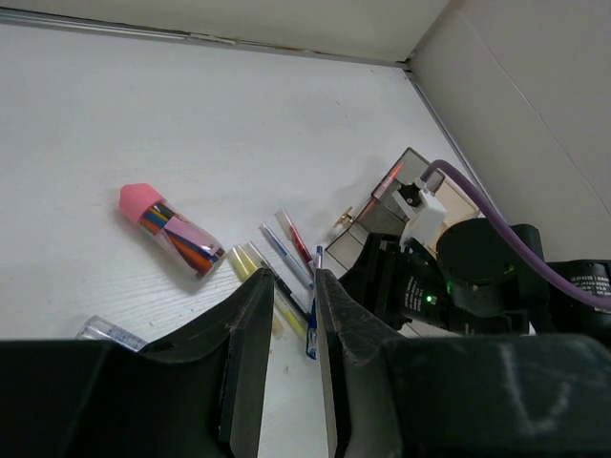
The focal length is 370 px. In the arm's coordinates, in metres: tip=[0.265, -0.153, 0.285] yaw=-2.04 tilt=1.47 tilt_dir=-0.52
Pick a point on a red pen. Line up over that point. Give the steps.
Red pen: at (283, 217)
Going straight down, the gripper lands at: (179, 389)
Error right in the picture ≈ 0.100 m
Error up in the picture ≈ 0.230 m
Picture right, in the arm's axes = (cos(yaw), sin(yaw)) = (cos(-2.04), sin(-2.04)) = (-0.452, -0.892)
Picture up, in the arm's axes = (-sin(yaw), cos(yaw)) = (0.892, -0.452)
Move = error right * picture right + error up * picture up = 0.100 * (-0.452, -0.892) + 0.230 * (0.892, -0.452) = (0.160, -0.193) m
Goal = tip + move = (0.265, -0.153) + (0.160, -0.193) = (0.425, -0.346) m
Distance to move = sqrt(0.160^2 + (-0.193)^2) = 0.251 m
Lined up to begin with (within 0.02 m)? 0.251 >= 0.02, so no
